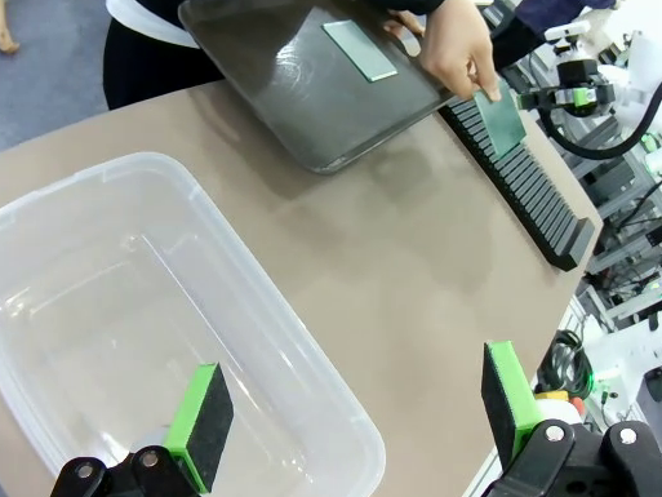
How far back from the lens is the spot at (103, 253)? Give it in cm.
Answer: 44 centimetres
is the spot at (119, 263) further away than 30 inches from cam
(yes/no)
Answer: no
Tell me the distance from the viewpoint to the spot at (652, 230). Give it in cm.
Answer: 261 centimetres
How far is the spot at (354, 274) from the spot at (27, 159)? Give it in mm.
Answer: 465 millimetres
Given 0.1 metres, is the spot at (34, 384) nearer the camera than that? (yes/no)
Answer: no
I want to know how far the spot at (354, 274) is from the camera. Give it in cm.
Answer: 69 centimetres
